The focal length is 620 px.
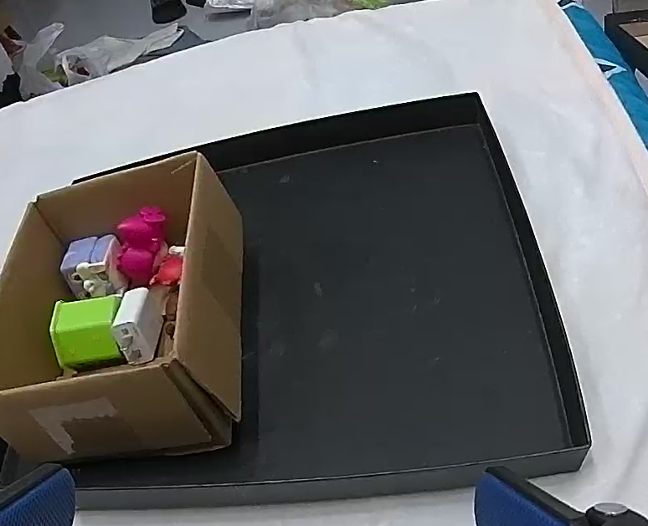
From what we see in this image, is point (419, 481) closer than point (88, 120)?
Yes

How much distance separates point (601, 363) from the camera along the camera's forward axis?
1.216 feet

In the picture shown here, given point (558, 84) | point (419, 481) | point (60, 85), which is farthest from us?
point (60, 85)

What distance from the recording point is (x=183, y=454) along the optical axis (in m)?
0.388

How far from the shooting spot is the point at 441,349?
40.9cm

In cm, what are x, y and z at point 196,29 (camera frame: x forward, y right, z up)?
(178.7, -37.5, 71.8)

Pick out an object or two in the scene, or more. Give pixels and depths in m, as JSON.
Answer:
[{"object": "cardboard box", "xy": [121, 413], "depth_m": 0.334}]

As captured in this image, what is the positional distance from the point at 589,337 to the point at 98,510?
0.349m

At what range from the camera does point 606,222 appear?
0.447 meters

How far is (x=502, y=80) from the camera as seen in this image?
1.928 feet

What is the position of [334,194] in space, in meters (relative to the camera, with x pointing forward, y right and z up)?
(0.531, 0.009, 0.059)

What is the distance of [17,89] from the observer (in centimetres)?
174.1

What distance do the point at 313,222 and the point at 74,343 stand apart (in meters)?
0.214

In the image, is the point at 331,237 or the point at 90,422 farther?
the point at 331,237

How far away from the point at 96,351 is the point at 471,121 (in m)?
0.377

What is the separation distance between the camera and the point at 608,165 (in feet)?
1.578

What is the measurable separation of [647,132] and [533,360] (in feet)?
0.851

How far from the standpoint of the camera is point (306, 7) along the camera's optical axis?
1566mm
